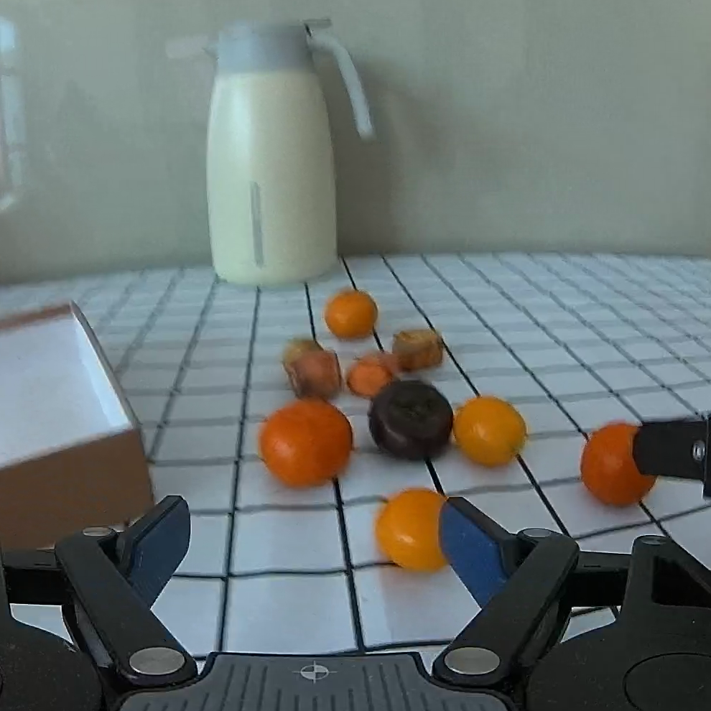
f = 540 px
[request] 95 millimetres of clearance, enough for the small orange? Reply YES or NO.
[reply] YES.
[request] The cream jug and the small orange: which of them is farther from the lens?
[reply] cream jug
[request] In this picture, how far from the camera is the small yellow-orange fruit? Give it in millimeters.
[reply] 185
